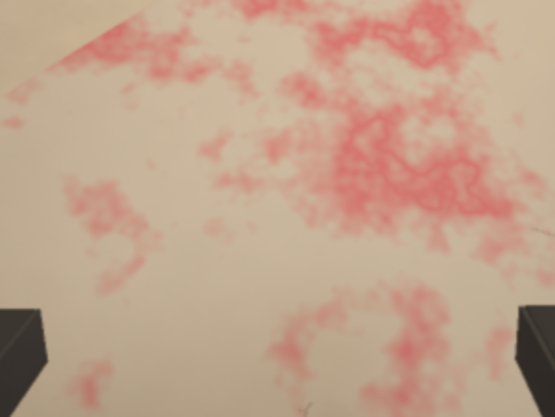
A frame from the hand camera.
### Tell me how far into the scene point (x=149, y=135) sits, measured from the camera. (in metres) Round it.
Maybe 0.20 metres.

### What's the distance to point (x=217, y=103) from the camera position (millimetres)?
It's about 205 millimetres away.

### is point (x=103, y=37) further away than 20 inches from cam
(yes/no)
No

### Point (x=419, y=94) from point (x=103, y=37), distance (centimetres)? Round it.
About 11 centimetres, straight-line.

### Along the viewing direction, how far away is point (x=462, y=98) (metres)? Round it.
Estimated at 0.21 metres.

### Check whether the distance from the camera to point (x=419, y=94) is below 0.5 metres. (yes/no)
Yes

